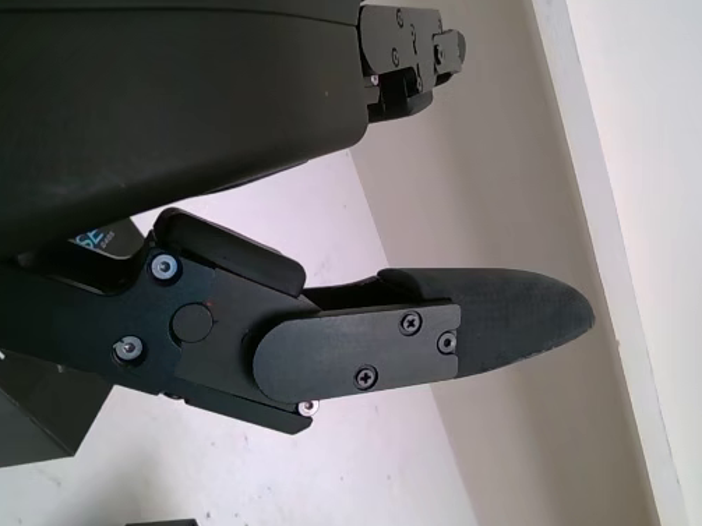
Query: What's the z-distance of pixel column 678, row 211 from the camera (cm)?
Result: 52.0 centimetres
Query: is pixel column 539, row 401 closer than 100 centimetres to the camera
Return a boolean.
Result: True
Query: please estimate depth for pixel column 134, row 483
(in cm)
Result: 19.2 centimetres
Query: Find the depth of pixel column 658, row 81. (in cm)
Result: 49.1 centimetres
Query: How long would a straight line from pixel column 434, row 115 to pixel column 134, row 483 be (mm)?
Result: 421 millimetres
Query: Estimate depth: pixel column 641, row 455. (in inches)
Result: 22.4 inches
